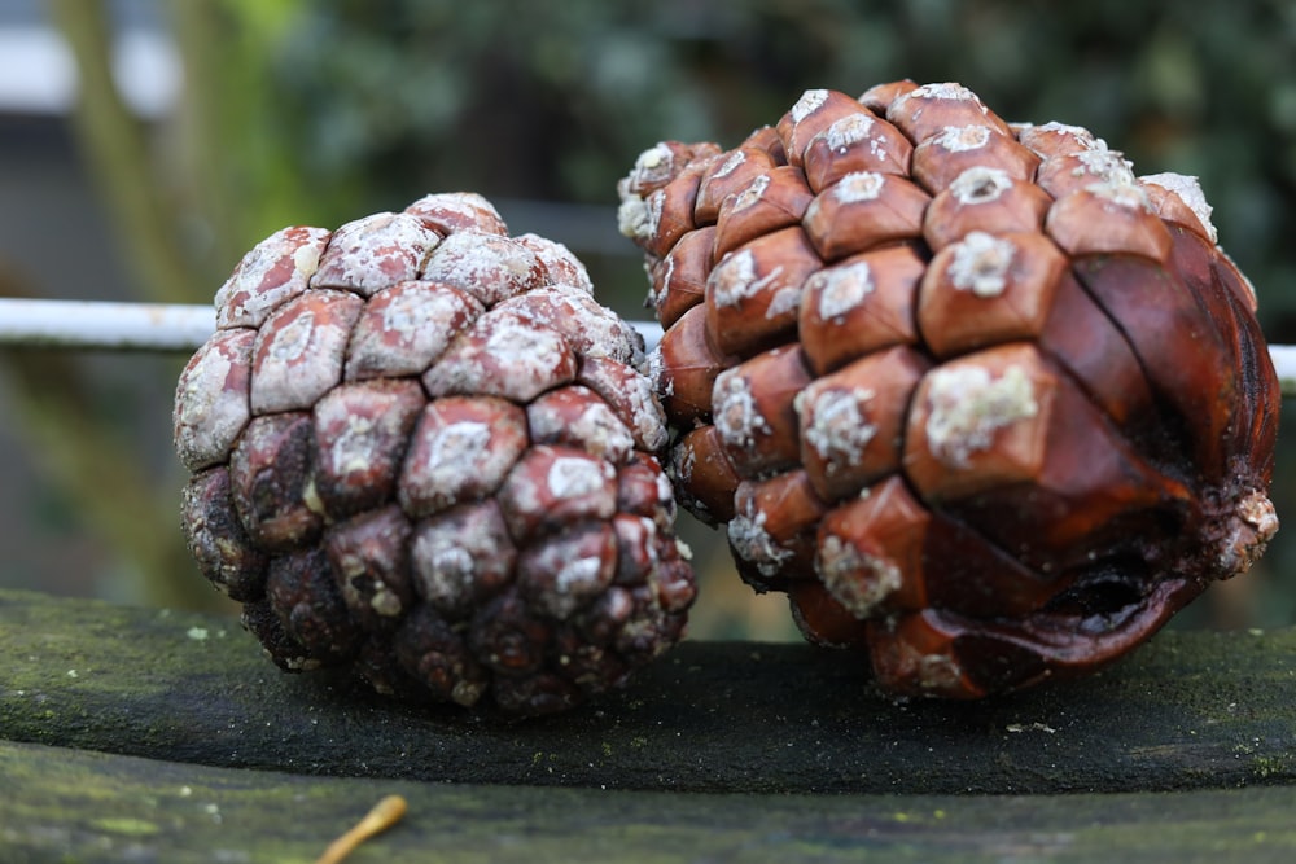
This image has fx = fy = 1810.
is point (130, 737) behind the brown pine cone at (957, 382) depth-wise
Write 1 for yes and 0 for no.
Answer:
1
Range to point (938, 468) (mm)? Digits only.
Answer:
248
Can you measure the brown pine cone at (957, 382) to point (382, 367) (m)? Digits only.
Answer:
0.083
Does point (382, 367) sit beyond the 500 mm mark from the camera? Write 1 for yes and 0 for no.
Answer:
0
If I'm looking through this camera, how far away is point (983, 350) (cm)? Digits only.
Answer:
25.0
